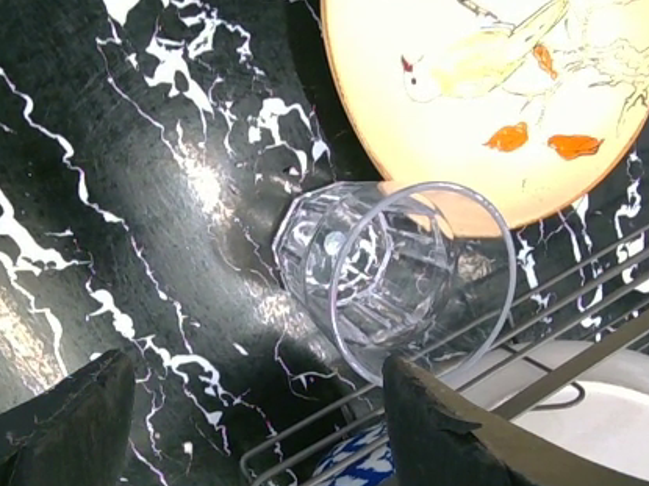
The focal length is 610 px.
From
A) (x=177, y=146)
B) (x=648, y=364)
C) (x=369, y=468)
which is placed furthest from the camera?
(x=648, y=364)

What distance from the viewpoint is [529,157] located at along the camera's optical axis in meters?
0.340

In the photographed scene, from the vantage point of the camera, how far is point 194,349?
300 millimetres

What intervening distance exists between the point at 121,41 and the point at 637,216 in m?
0.326

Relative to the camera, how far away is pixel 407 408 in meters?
0.126

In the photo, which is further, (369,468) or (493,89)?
(493,89)

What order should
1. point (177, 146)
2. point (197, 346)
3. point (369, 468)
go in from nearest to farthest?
1. point (369, 468)
2. point (177, 146)
3. point (197, 346)

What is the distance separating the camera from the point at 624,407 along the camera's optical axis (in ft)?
1.001

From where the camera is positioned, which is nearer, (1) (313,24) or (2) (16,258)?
(2) (16,258)

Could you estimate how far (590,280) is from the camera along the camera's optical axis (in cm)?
39.6

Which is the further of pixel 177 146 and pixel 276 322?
pixel 276 322

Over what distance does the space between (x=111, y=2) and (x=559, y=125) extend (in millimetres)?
234

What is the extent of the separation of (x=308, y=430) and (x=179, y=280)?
11.5cm

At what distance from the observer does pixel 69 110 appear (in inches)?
10.14

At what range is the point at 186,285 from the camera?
292mm

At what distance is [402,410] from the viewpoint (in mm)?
130

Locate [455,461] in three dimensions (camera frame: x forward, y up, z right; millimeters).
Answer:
(94, -34, 20)

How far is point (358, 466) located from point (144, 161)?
0.164 meters

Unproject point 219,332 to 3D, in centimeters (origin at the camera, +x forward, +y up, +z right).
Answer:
(30.4, -4.5, -5.3)

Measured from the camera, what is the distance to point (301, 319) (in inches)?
12.64

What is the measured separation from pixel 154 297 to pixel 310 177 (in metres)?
0.097

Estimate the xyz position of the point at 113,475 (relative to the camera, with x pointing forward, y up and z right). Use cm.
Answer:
(12.2, -4.9, -4.5)

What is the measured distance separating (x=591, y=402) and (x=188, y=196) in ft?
0.727
